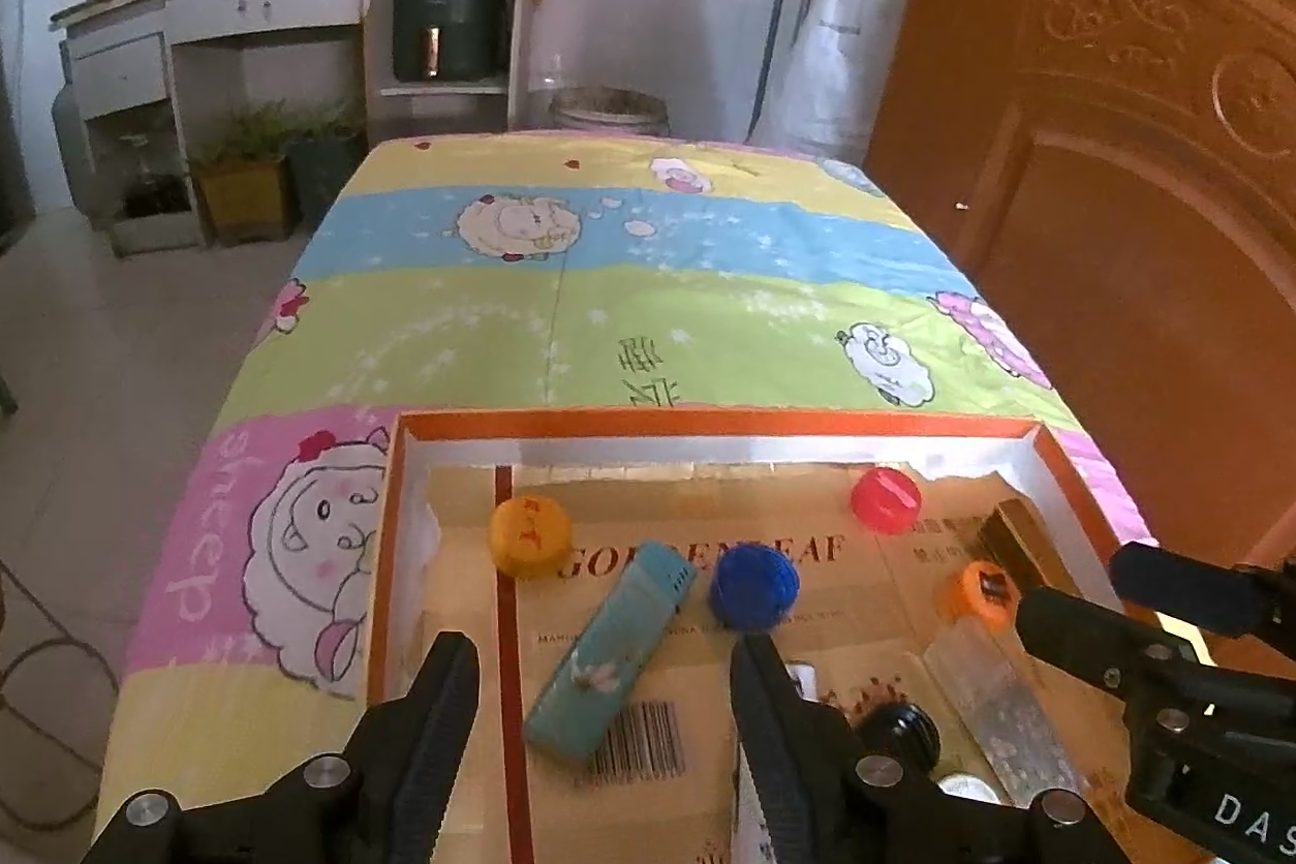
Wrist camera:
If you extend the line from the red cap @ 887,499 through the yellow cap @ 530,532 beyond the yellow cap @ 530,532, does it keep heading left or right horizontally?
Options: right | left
left
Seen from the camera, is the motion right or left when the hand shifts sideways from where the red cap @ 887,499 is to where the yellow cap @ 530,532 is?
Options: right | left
left
